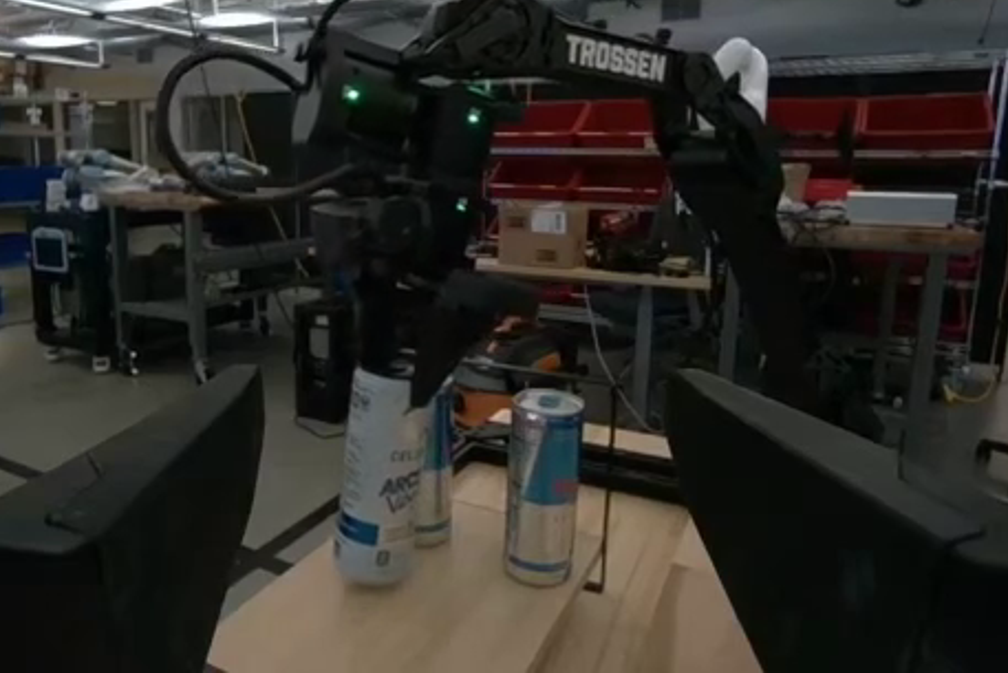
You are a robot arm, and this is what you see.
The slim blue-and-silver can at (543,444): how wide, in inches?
The slim blue-and-silver can at (543,444): about 2.0 in.
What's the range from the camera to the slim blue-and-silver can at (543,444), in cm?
About 51.2 cm.
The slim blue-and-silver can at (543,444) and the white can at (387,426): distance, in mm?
Looks like 117 mm.
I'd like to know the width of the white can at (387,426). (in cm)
Looks like 5.2 cm.
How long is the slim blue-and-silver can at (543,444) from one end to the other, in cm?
It's 14.4 cm long.
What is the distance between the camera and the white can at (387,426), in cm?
Close to 47.7 cm.
